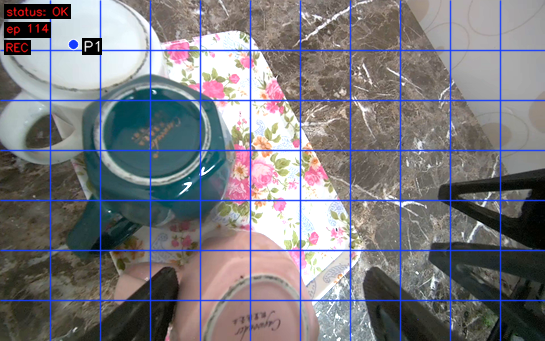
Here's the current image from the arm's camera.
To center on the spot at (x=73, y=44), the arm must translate left.
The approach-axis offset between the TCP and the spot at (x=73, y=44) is 73 mm.
